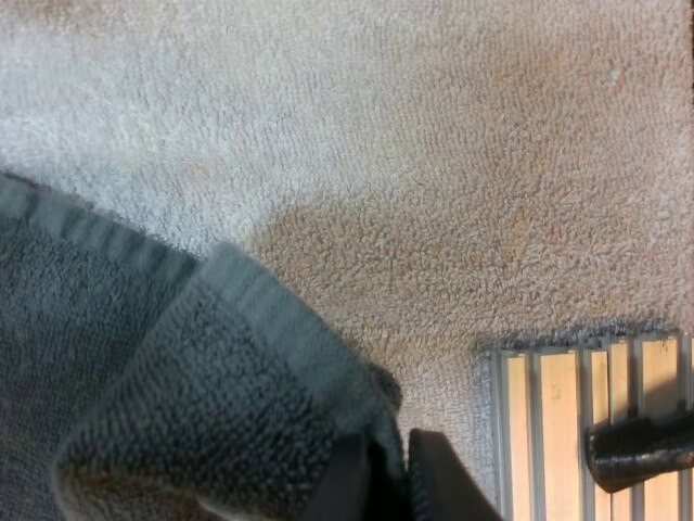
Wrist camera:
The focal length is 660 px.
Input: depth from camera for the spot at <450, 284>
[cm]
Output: 24.0 cm.
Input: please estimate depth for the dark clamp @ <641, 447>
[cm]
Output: 23.1 cm.
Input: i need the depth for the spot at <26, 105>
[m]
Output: 0.221 m.
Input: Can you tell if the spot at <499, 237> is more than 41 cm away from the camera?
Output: No.
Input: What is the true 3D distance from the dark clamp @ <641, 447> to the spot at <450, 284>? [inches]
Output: 3.4 in.
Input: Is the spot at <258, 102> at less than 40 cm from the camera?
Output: Yes.
